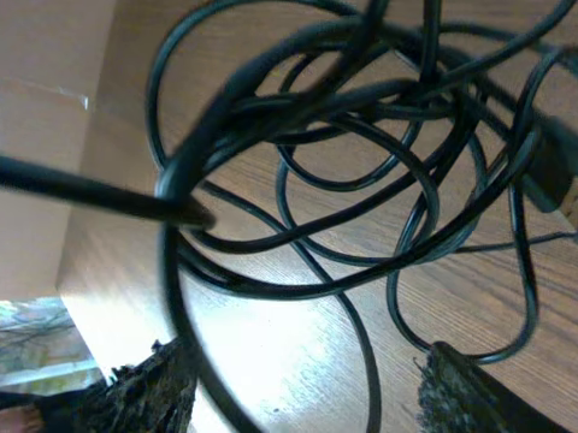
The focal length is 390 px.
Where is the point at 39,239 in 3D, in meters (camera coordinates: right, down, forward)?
(-0.478, 0.045, 0.777)

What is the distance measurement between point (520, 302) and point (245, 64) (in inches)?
13.79

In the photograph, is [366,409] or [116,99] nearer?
[366,409]

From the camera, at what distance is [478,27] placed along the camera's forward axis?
246 millimetres

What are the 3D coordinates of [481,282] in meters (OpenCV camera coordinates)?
(0.119, 0.041, 0.234)

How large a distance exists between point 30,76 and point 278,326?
635mm

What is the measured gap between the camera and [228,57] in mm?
450

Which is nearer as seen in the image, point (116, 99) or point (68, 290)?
point (116, 99)

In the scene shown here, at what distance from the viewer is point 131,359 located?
557 mm

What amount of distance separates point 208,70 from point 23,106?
416 mm

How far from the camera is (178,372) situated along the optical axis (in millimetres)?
83

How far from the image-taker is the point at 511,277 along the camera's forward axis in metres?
0.222

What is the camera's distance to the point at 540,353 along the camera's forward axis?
20.8 cm

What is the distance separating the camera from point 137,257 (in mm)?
568

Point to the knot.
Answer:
(342, 185)

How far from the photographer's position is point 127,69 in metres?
0.656

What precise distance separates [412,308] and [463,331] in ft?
0.120

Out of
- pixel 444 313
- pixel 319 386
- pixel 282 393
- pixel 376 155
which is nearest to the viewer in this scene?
pixel 444 313
